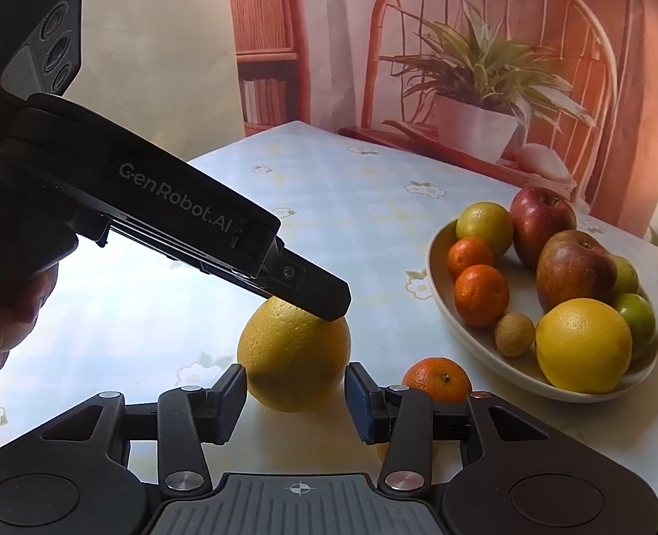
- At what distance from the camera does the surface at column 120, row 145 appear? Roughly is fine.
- 8 cm
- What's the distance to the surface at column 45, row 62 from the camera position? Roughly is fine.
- 10 cm
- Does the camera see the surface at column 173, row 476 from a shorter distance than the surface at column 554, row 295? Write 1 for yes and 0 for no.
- 1
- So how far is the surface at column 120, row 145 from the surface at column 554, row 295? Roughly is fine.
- 24 cm
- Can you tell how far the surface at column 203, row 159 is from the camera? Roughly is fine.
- 48 cm
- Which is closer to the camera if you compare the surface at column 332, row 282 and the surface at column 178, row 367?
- the surface at column 332, row 282
